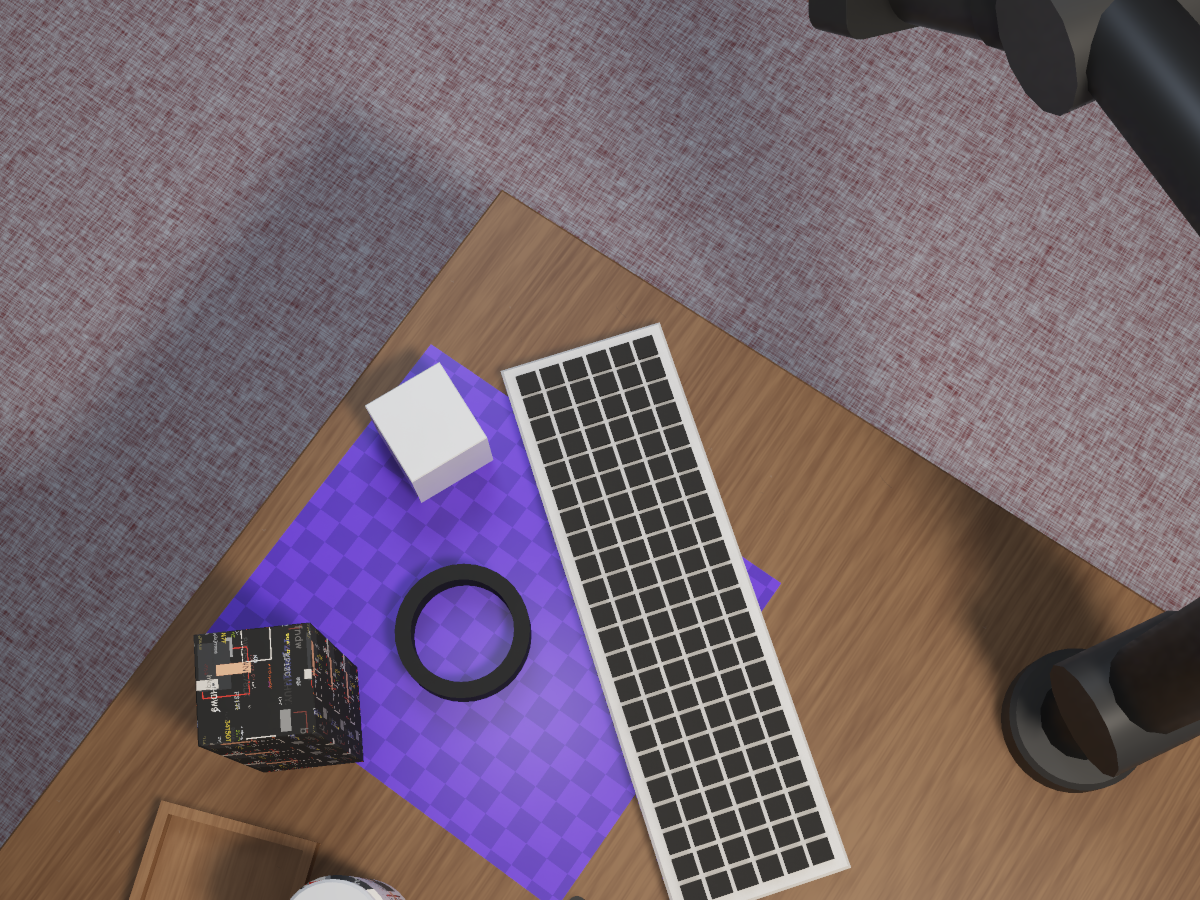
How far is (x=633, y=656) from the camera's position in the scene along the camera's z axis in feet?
3.986

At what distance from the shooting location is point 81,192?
2.017 m

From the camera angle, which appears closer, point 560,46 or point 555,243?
point 555,243

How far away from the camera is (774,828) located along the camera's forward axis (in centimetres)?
118.0

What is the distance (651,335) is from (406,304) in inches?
29.43

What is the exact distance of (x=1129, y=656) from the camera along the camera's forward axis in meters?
0.980

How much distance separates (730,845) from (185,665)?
0.424m

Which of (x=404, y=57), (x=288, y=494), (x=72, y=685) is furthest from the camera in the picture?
(x=404, y=57)

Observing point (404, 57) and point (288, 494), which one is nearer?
point (288, 494)

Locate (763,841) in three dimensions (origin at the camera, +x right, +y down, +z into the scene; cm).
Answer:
(11.7, 27.9, 117.8)

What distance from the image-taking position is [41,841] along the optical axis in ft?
3.937

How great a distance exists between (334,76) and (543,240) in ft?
2.760

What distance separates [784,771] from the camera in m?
1.191

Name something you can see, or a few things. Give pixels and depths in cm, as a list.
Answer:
- keyboard [673, 622]: 122.4 cm

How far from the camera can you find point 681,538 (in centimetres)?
123.8

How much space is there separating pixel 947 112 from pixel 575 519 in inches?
40.23

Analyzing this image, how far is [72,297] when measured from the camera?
1.980 meters

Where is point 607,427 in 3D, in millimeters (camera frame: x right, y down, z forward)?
(6, -17, 1266)
